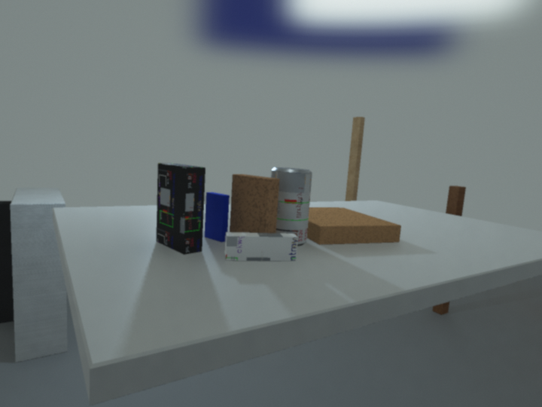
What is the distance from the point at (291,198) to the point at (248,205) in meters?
0.07
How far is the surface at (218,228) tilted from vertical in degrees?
0
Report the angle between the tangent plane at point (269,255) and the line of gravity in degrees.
0
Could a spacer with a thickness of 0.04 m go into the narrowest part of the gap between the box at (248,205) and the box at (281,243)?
no
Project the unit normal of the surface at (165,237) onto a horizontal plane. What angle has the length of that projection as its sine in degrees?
90
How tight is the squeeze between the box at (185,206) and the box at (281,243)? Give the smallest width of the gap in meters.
0.04
